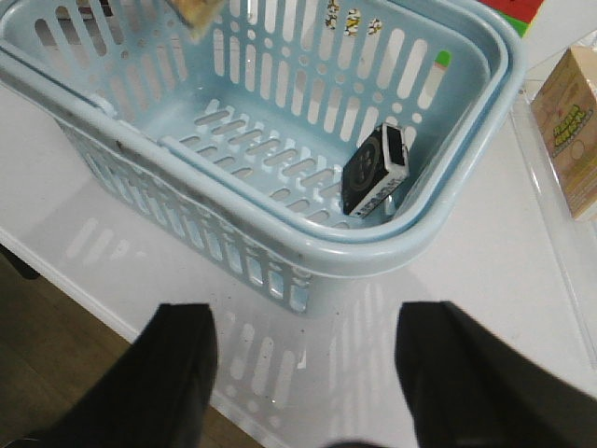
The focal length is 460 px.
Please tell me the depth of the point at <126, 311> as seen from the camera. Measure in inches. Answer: The depth is 14.7 inches.
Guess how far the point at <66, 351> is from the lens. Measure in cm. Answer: It's roughly 113.5 centimetres from the lens.
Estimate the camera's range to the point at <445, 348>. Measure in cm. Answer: The point at <445, 348> sits about 9.5 centimetres away.
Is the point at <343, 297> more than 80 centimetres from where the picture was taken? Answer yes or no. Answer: no
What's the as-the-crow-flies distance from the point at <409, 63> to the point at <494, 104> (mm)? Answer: Looks like 122 millimetres.
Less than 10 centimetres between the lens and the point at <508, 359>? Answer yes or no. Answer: yes
